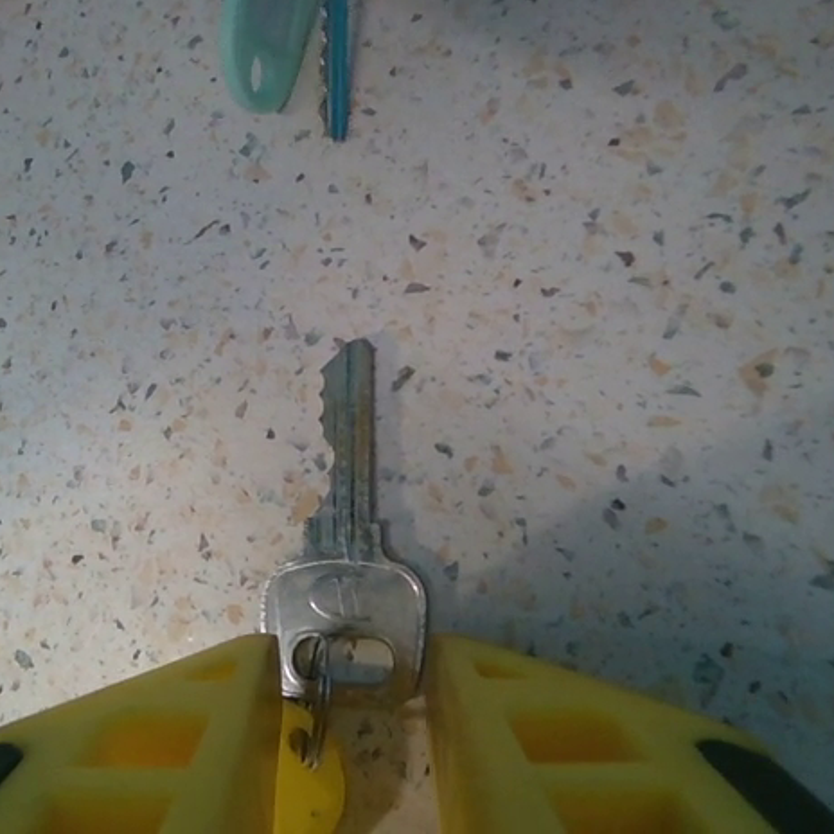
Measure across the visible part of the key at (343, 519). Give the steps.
Actual size ≈ 5.2 cm
Opposite edges: (343, 347), (343, 698)
Apparent size = 698 - 347 = 351 px
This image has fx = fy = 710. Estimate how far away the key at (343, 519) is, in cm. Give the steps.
Depth = focal length · actual size / apparent size = 710 · 5.2 / 351 = 10.5 cm
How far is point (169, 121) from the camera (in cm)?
13.6
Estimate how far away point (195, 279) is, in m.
0.125
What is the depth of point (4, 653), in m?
0.124
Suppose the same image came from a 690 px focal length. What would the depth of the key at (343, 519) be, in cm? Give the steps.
Depth = focal length · actual size / apparent size = 690 · 5.2 / 351 = 10.2 cm
